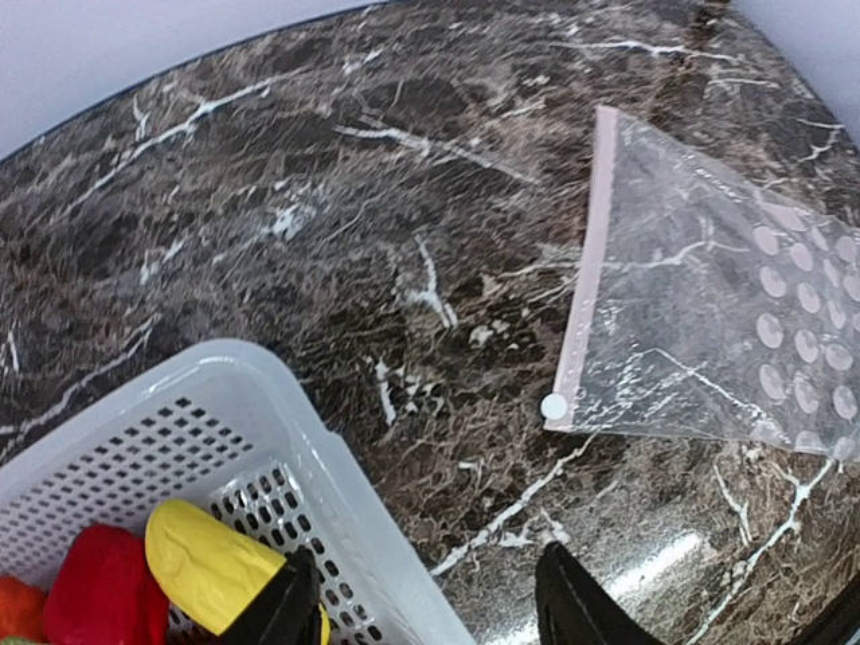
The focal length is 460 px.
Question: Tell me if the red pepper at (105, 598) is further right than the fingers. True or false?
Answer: false

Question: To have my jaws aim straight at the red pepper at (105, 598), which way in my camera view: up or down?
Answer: down

